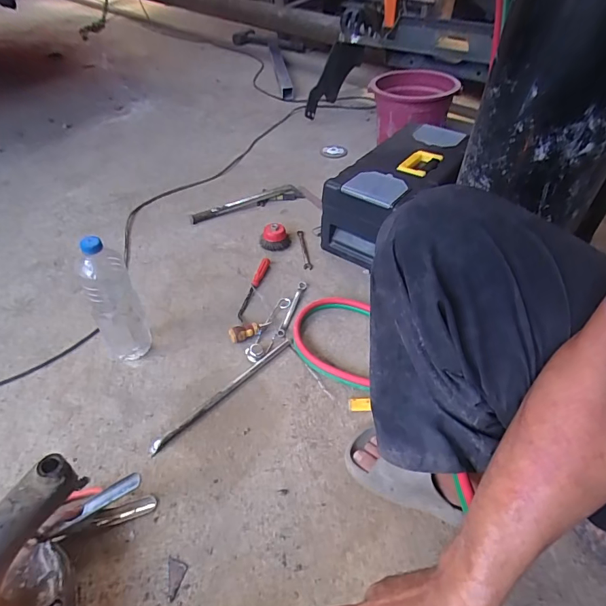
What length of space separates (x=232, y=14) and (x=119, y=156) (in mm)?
1592

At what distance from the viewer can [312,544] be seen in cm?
59.6

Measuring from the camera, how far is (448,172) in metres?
1.004

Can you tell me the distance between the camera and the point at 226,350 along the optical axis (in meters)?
0.844

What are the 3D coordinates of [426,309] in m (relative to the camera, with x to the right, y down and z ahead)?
(0.112, 0.006, 0.378)

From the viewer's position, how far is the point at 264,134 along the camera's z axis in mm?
1673

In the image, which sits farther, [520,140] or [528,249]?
[520,140]

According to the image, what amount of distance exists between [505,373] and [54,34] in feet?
8.626

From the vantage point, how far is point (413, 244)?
367mm

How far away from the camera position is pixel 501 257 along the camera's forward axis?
0.350 m

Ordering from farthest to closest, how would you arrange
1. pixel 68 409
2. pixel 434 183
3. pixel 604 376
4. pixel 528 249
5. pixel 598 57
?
pixel 434 183
pixel 68 409
pixel 598 57
pixel 528 249
pixel 604 376

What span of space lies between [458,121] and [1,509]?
5.944 feet

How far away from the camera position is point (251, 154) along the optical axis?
147.3 centimetres

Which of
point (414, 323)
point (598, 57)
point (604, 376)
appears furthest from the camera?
point (598, 57)

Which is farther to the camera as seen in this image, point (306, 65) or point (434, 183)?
point (306, 65)

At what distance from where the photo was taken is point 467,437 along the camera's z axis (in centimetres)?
53.0

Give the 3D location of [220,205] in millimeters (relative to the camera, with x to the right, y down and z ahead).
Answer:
(-238, -282, 1203)

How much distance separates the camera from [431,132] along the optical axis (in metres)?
1.150

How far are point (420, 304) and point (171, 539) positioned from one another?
0.500 meters

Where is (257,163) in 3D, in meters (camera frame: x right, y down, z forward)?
(-0.155, -0.478, 1.425)

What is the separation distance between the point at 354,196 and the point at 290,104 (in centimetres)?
119.1

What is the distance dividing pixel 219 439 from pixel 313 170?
1.021m

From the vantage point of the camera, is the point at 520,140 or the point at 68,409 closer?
the point at 520,140
